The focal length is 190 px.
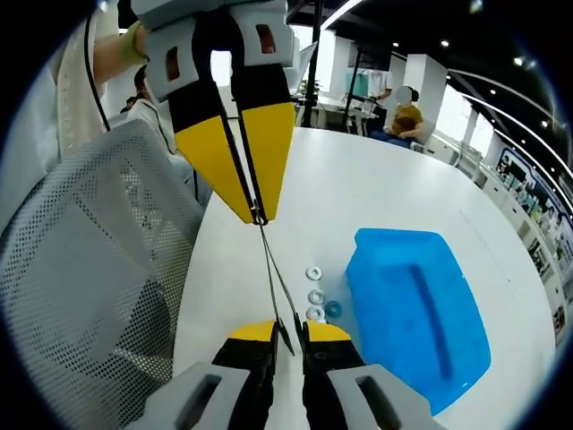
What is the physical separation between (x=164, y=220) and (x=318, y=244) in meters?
0.182

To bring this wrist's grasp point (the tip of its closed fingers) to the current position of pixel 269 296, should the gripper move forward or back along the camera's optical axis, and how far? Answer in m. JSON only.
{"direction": "forward", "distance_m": 0.038}

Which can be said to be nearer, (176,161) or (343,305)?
(343,305)

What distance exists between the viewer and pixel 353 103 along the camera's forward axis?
1753 millimetres

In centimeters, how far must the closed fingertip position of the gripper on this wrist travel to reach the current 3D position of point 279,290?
4.5

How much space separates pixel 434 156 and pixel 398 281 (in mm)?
3171

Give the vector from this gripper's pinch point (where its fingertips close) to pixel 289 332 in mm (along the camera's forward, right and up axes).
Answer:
(15, -4, -26)

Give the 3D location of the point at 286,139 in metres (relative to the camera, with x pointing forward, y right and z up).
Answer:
(0.066, -0.001, 0.034)

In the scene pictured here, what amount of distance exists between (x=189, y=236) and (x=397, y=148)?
2.510 ft

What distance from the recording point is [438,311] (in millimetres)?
144

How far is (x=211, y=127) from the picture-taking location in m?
0.062

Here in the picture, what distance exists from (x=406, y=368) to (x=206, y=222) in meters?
0.273

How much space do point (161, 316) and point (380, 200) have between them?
13.96 inches

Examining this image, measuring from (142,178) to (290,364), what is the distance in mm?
230

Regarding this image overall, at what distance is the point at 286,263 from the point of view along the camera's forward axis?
192mm

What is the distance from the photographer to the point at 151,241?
16.2 cm

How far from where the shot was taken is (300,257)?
0.199 meters

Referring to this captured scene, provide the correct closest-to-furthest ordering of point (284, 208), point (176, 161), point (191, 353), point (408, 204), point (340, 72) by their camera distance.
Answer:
point (191, 353)
point (284, 208)
point (408, 204)
point (176, 161)
point (340, 72)

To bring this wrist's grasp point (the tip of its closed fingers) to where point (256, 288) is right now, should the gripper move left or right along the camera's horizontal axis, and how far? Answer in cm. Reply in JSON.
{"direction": "left", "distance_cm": 3.5}

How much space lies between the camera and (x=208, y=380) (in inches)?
1.69

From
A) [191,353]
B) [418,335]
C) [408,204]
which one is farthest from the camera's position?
[408,204]

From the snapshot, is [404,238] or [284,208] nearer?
[404,238]

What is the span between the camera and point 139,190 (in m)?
0.152

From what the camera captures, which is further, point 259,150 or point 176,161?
point 176,161

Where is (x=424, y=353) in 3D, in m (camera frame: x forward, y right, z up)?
(0.118, 0.134, -0.124)

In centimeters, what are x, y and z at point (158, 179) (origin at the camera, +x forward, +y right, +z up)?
(17.6, -15.2, 5.6)

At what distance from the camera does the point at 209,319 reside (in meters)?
0.139
